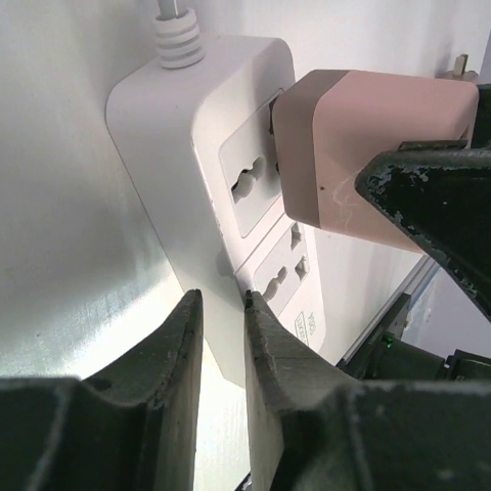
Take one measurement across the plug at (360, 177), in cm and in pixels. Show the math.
Physical span ≈ 4.3 cm
Edges: (347, 234), (384, 74)
Span in pixels = √((384 - 347)² + (234 - 74)²) = 164 px
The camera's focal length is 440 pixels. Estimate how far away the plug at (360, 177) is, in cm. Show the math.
Distance from the camera = focal length × physical span / span in pixels = 440 × 4.3 / 164 = 11.5 cm
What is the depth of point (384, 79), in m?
0.110
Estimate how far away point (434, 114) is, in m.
0.098
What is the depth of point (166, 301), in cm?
16.2
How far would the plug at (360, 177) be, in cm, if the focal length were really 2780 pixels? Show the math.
Distance from the camera = focal length × physical span / span in pixels = 2780 × 4.3 / 164 = 72.9 cm
